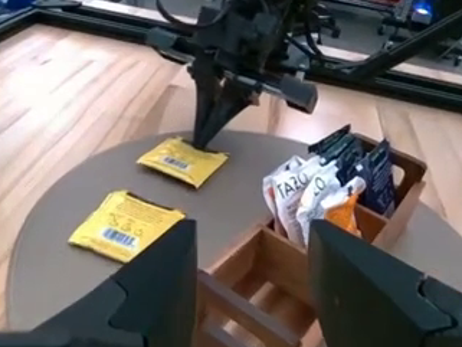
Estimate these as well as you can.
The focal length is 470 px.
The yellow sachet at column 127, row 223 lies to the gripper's left.
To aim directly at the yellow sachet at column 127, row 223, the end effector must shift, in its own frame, down.
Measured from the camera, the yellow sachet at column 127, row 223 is 366 millimeters away.
